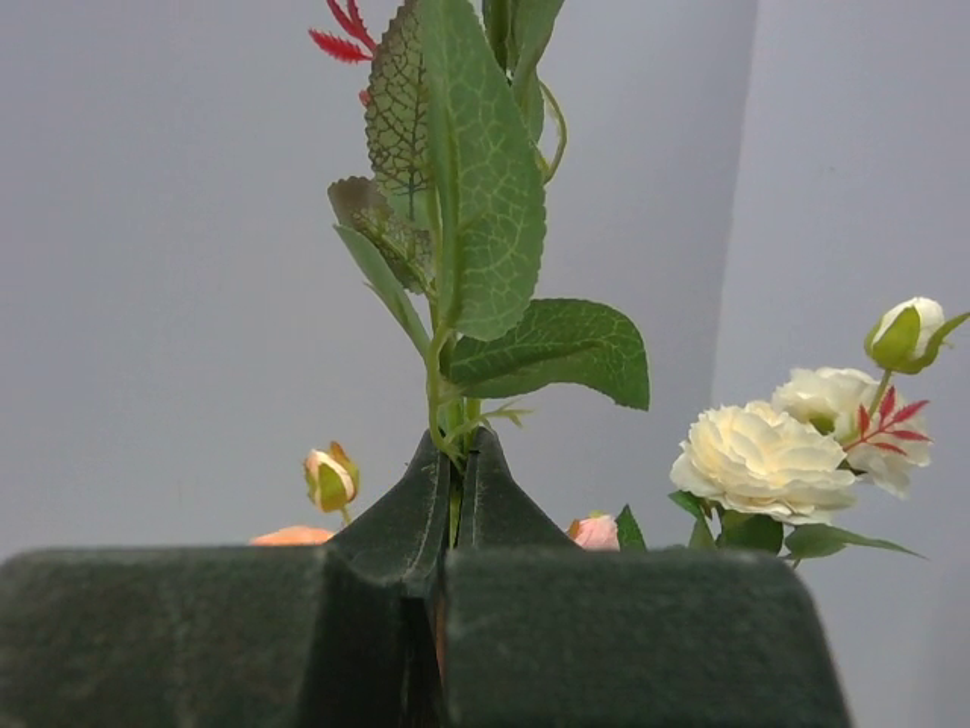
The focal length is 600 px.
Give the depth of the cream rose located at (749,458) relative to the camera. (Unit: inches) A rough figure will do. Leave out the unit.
9
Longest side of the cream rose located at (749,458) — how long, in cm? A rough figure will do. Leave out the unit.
7
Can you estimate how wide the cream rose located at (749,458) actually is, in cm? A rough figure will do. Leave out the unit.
4
